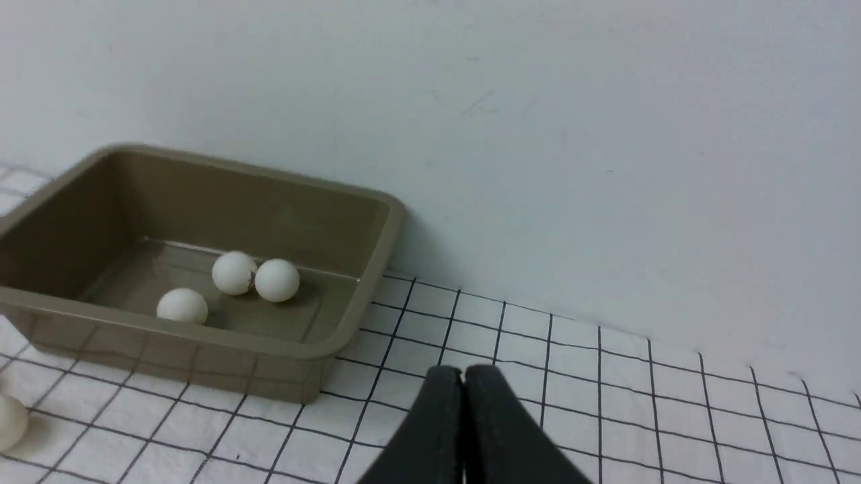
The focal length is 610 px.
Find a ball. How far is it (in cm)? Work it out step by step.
Position in the image: (276, 279)
Endpoints: (254, 280), (299, 280)
Apparent size = 299 - 254 = 45 px
Real size ~ 3.9 cm
Depth = focal length * real size / apparent size = 610 * 3.9 / 45 = 52.9 cm
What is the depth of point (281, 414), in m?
0.48
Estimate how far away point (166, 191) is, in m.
0.60
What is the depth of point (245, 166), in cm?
59.3
